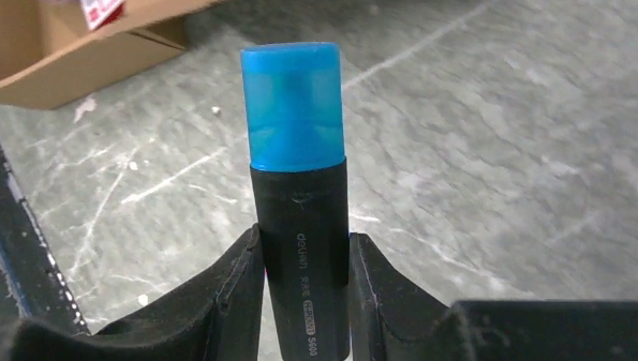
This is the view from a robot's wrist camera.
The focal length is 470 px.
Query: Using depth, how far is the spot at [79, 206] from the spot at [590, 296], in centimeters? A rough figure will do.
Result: I get 39cm.
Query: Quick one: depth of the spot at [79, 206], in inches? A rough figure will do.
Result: Its depth is about 16in.
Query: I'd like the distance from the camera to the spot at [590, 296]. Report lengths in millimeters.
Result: I'd say 215mm.
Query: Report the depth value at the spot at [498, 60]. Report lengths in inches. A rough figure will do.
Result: Close to 9in.
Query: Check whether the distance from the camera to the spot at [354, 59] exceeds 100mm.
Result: Yes.
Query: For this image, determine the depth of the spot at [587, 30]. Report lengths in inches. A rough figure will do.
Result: I'd estimate 9in.
